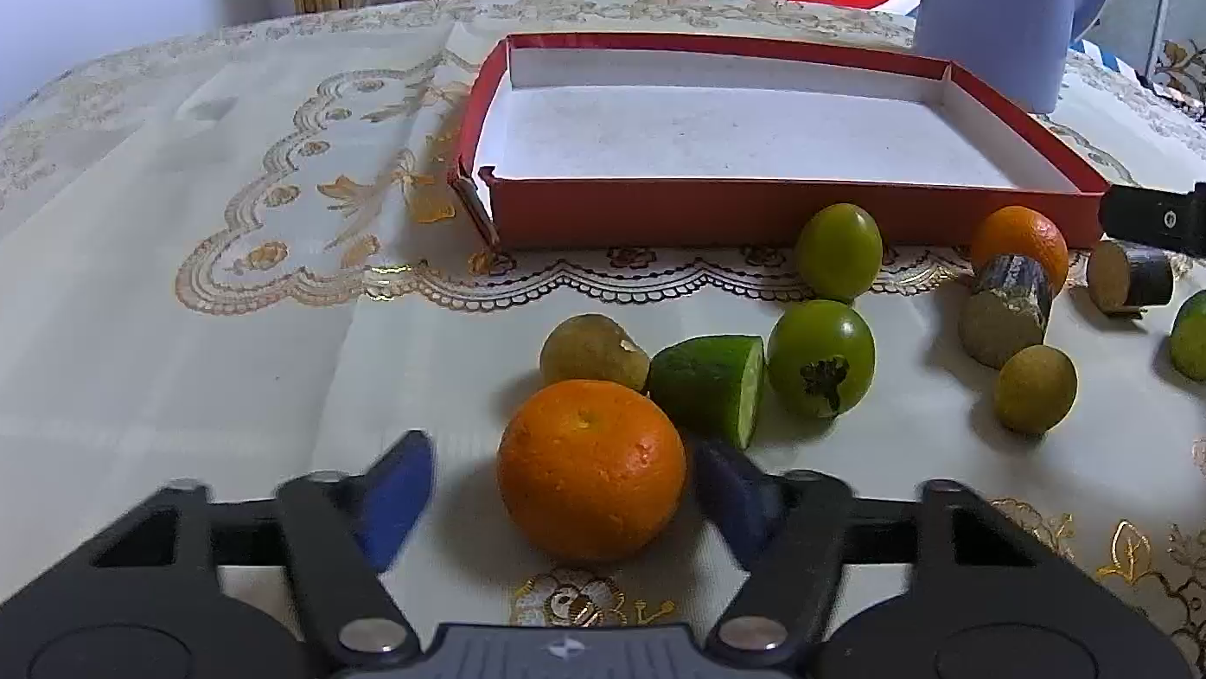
Determine whether the small orange at pixel (592,461) is narrower than 9 centimetres. -> Yes.
What's the distance to the red-rimmed white tray at pixel (592,141) from the camera position? In cm, please. Answer in a sentence. -> In camera coordinates, the red-rimmed white tray at pixel (592,141) has a depth of 32.7 centimetres.
The small orange at pixel (592,461) or the embroidered cream cloth at pixel (207,262), farther from camera? Answer in a sentence. -> In terms of distance to the camera, between the small orange at pixel (592,461) and the embroidered cream cloth at pixel (207,262) the larger belongs to the embroidered cream cloth.
